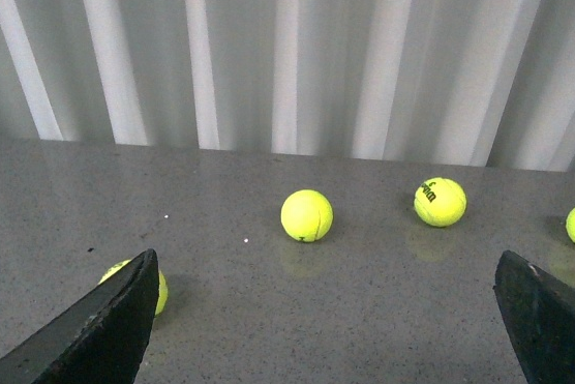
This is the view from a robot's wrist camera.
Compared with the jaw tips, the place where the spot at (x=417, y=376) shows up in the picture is lower.
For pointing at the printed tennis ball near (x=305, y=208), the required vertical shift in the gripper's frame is down.
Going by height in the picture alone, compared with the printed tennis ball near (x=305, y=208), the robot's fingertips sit lower.
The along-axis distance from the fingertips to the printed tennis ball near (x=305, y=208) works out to 35.2 cm.
